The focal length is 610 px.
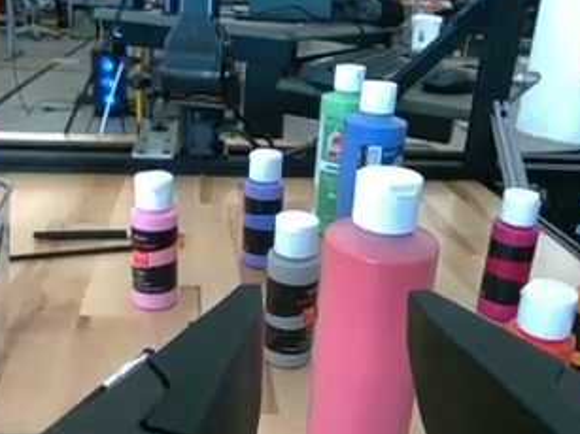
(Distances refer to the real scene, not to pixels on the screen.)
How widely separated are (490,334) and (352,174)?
0.411 metres

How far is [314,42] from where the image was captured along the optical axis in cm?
104.0

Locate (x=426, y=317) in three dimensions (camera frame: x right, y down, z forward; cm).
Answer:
(2.1, 1.6, 9.6)

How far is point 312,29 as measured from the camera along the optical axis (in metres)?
1.061

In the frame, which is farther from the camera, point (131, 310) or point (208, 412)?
point (131, 310)

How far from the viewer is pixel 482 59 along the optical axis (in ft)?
2.455

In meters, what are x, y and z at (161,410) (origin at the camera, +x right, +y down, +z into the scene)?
(-0.013, 0.020, 0.064)

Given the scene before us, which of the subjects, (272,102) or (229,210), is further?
(272,102)

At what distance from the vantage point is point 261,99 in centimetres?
98.3

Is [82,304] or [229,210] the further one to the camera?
[229,210]

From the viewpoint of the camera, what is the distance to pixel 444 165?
31.14 inches

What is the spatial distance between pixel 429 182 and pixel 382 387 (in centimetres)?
52.3

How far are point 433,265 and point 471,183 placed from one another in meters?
0.540

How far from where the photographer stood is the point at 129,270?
507 mm

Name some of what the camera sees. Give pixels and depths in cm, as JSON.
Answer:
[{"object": "tall pink bottle", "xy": [369, 353], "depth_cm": 27.2}]

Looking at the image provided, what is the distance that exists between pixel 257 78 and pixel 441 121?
29.3cm

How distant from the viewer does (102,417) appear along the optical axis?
62mm

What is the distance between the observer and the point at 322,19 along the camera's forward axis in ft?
3.698
